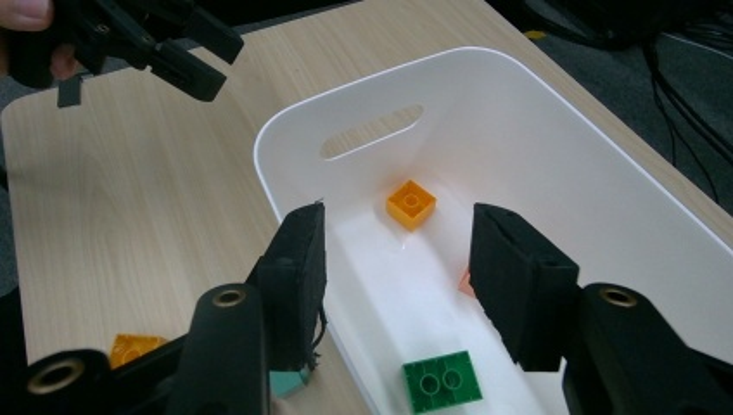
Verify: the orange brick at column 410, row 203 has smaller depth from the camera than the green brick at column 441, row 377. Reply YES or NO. NO
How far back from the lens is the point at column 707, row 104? 52.9in
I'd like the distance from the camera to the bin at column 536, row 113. 9.5in
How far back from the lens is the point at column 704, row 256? 7.4in
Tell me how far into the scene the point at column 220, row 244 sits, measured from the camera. 12.8in
